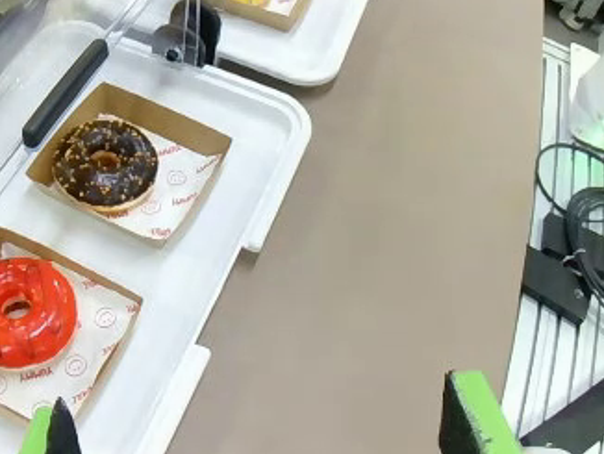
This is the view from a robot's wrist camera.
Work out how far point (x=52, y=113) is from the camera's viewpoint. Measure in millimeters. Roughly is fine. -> 375
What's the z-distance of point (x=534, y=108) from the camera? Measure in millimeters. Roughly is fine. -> 776
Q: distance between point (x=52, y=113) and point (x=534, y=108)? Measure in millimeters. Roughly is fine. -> 594
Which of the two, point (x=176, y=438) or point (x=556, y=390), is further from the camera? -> point (x=556, y=390)
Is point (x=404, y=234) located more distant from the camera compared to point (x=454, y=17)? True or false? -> False.
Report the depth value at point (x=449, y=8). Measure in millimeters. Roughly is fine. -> 843
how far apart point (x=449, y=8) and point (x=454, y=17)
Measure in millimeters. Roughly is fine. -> 17
